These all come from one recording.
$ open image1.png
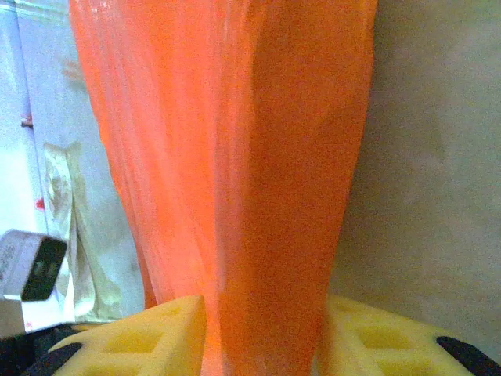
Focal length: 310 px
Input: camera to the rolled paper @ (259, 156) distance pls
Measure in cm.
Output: 7.2 centimeters.
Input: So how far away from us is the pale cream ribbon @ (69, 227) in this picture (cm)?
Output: 38.6 centimeters.
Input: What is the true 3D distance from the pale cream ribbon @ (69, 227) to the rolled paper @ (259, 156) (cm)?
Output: 39.6 centimeters.
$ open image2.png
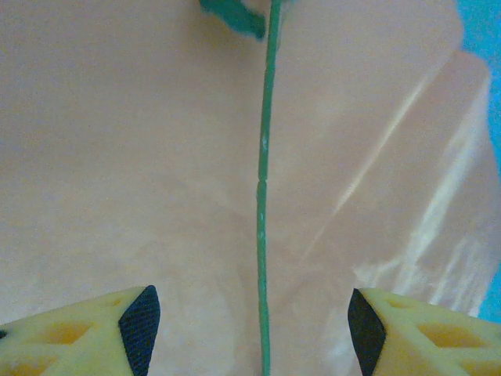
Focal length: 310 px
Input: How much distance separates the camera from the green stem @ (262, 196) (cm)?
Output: 18.4 centimeters.
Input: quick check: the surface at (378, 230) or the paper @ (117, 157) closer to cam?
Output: The paper @ (117, 157).
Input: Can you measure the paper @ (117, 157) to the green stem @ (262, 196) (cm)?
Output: 8.3 centimeters.
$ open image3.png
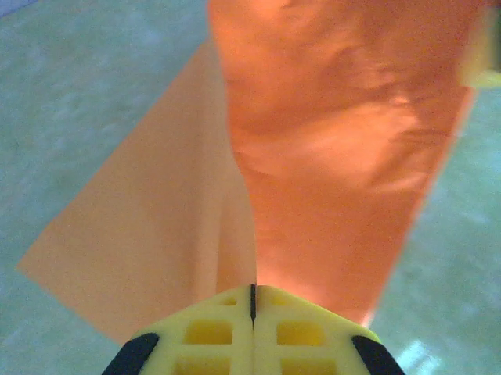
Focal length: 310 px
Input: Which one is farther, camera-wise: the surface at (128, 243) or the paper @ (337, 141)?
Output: The paper @ (337, 141).
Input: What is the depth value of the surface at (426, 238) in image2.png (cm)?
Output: 28.8 centimeters.
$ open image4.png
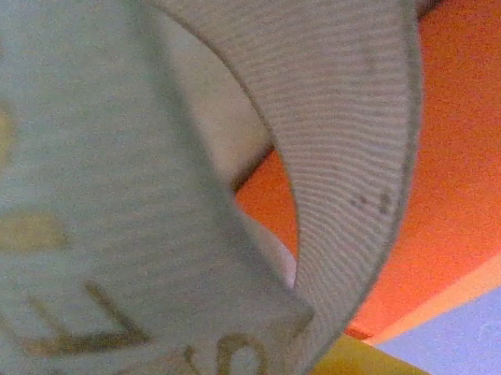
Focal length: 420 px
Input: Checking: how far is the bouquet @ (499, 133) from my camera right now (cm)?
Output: 10.7 centimeters.
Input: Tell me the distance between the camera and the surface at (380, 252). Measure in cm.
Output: 6.4 centimeters.
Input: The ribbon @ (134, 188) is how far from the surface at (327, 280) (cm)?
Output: 3.7 centimeters.
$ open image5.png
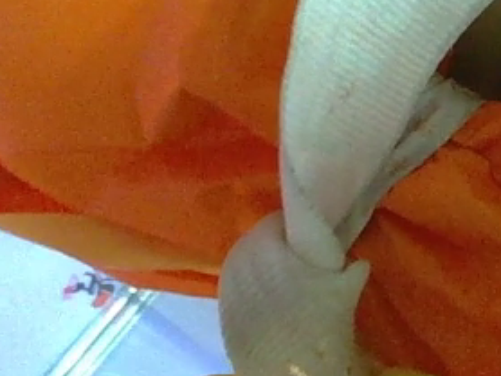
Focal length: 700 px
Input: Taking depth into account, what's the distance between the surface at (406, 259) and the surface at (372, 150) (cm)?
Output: 2.0 centimeters.
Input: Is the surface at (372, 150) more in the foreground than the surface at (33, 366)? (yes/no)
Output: Yes.
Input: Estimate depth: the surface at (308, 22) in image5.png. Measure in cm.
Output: 7.7 centimeters.
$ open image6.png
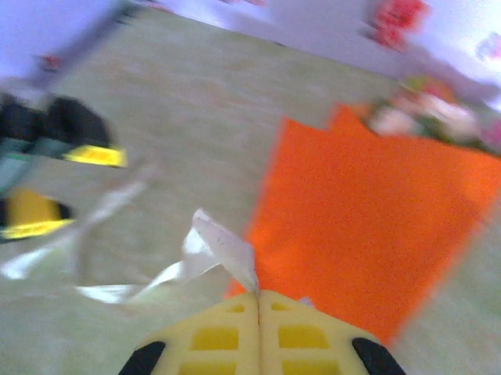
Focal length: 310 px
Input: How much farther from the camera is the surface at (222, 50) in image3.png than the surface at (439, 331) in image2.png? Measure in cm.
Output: 27.2 centimeters.
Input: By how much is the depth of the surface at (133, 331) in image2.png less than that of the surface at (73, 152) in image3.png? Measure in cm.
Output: 21.6 centimeters.
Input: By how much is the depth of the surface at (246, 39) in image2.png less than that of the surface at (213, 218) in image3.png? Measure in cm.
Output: 11.9 centimeters.
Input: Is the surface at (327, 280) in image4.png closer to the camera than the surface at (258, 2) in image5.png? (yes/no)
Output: Yes.
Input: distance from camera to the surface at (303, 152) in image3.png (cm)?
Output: 31.2 centimeters.
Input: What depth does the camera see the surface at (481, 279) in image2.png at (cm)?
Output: 36.4 centimeters.
